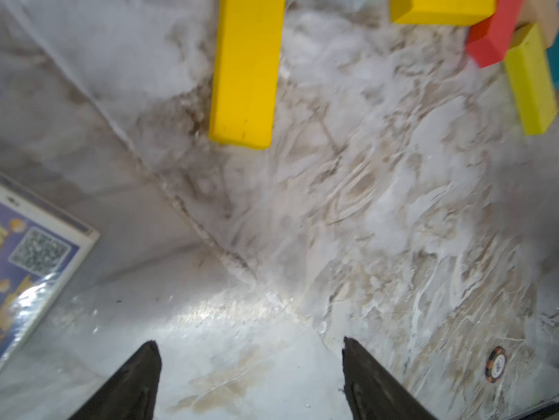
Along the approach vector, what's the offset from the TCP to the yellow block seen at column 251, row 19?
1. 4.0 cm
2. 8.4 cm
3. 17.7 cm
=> 2
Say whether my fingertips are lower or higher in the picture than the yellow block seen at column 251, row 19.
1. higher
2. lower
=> 2
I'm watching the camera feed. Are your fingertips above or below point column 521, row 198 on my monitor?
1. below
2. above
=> 1
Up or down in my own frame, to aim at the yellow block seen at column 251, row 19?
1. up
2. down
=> 1
